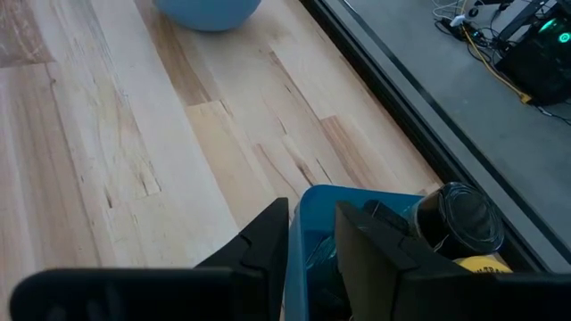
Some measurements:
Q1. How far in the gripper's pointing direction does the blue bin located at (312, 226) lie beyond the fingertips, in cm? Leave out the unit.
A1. 8.2

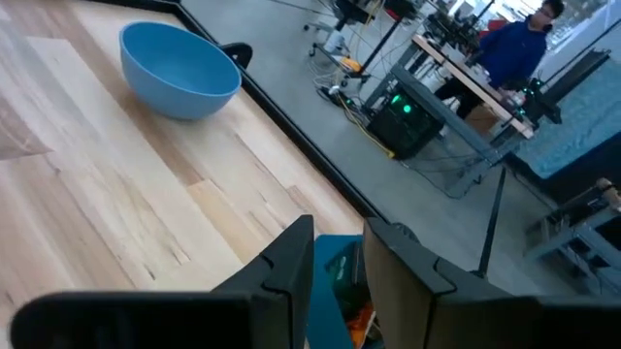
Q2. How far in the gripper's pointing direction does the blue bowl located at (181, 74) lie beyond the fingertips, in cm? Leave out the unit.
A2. 39.7

